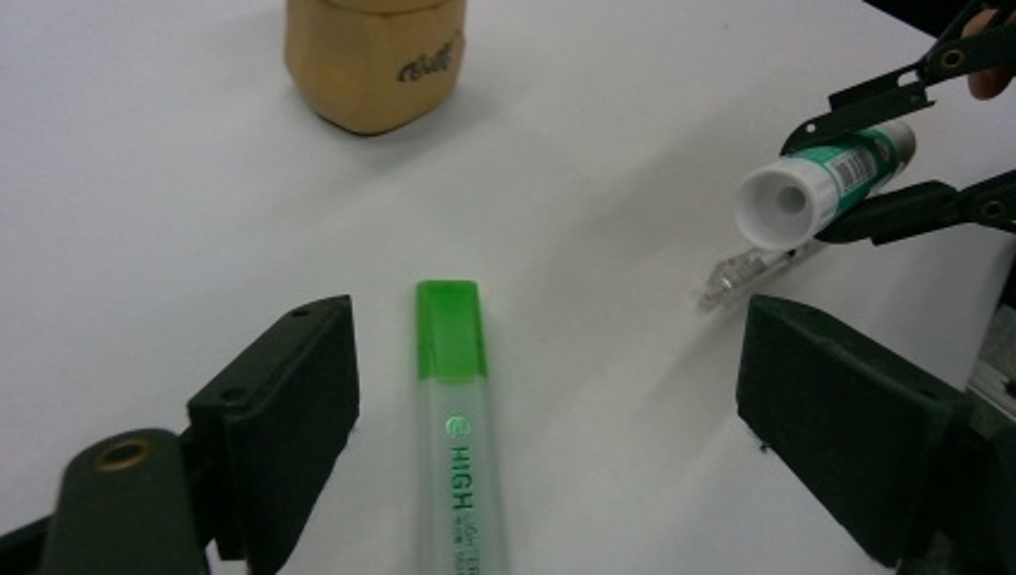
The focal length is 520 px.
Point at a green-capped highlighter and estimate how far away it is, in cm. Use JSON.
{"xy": [456, 406], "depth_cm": 16.9}
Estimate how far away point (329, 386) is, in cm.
8.6
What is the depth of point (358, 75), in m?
0.218
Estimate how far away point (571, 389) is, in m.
0.195
